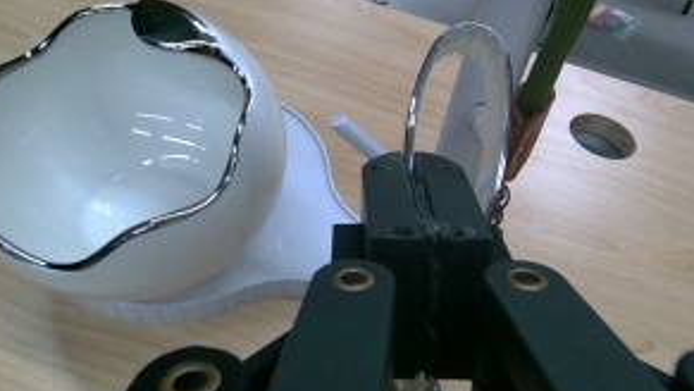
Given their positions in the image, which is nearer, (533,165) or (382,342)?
(382,342)

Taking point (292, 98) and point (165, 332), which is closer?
point (165, 332)

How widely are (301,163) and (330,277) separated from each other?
0.242 meters

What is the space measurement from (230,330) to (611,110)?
0.330 m

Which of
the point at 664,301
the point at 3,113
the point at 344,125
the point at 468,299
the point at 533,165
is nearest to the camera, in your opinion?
the point at 468,299

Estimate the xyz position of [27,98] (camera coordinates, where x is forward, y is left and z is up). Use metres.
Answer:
(0.244, 0.149, 0.045)

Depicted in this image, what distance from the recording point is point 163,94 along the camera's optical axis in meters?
0.263

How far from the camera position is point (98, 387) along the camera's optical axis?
9.28 inches

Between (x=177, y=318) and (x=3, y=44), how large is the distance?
276 mm

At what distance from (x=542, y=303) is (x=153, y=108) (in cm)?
24.2

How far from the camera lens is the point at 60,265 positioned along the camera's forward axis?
0.193 meters

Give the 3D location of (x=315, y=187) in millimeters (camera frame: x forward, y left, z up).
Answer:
(302, 18, 5)

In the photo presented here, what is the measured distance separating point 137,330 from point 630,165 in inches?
13.01

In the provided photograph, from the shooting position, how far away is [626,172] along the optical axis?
1.161 feet

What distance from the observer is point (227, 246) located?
0.218 metres

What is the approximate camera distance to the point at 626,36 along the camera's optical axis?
5.797ft

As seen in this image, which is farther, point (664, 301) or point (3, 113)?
point (664, 301)

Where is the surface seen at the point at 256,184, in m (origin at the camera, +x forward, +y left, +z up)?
(0.212, 0.036, 0.005)

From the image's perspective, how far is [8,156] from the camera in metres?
0.241

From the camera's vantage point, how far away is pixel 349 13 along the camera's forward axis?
1.501 feet

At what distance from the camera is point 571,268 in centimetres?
29.8

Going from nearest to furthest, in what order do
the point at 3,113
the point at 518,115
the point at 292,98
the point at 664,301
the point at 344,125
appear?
the point at 518,115
the point at 344,125
the point at 3,113
the point at 664,301
the point at 292,98
